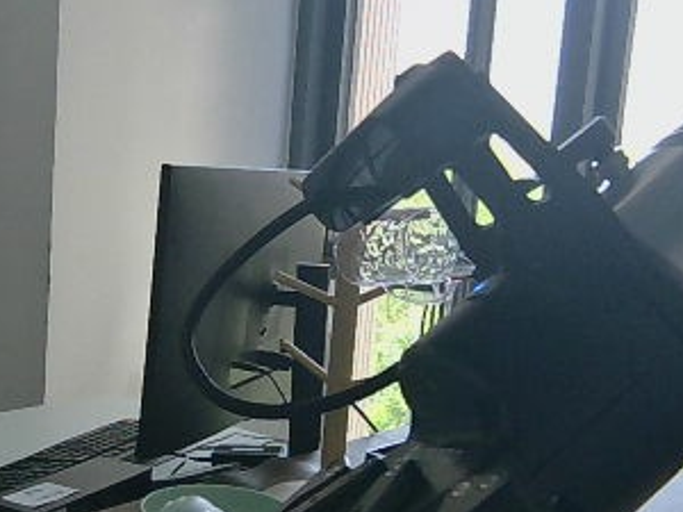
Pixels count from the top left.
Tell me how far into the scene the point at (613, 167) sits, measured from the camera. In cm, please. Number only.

32.9

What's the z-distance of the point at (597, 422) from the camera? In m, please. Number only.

0.281

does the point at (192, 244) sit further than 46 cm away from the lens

Yep.

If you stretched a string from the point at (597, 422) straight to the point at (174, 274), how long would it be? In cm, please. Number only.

86.8

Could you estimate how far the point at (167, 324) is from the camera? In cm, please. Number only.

111.2

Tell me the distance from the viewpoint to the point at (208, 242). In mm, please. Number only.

1182

